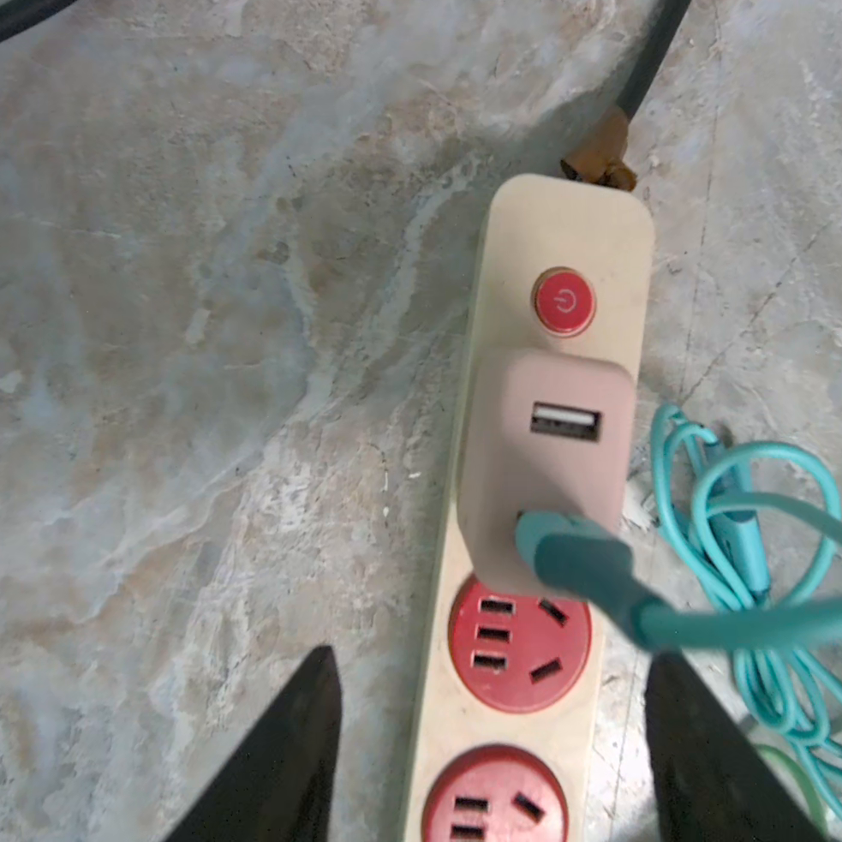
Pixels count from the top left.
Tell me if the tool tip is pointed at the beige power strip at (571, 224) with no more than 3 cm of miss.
nope

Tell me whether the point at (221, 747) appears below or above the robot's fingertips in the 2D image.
below

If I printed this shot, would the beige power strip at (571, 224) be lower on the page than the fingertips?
nope

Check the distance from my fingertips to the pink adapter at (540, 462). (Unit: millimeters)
approximately 49 mm

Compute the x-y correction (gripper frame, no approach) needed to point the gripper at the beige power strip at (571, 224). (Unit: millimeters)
right 21 mm, up 45 mm

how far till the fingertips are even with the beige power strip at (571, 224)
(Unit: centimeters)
approximately 8.5 cm

